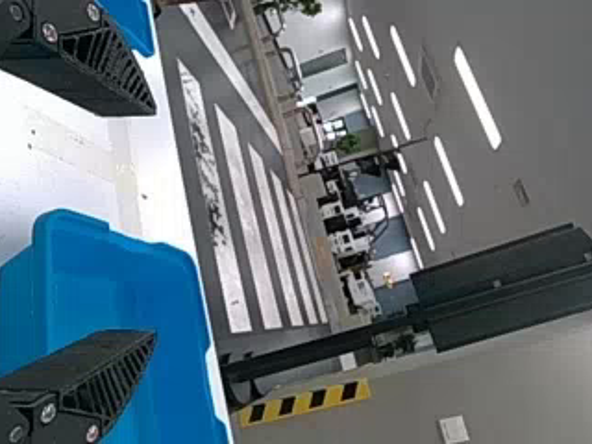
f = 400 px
Operator: i need the depth for the surface at x=437, y=407
[a] 1.09 m
[b] 2.14 m
Robot: [b]
Operator: distance camera the surface at x=304, y=128
[a] 7.83 m
[b] 17.08 m
[c] 81.20 m
[d] 37.24 m
Robot: [a]
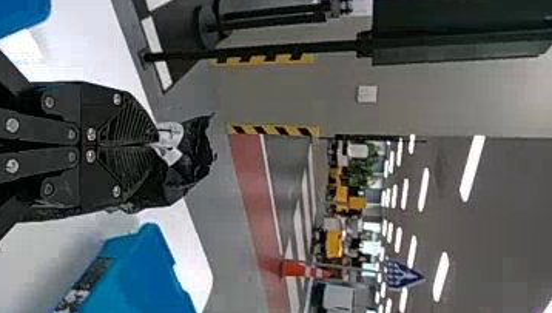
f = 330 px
Operator: i need the depth for the surface at x=509, y=154
[a] 3.71 m
[b] 1.89 m
Robot: [a]
Operator: distance camera the surface at x=264, y=11
[a] 2.41 m
[b] 4.51 m
Robot: [a]
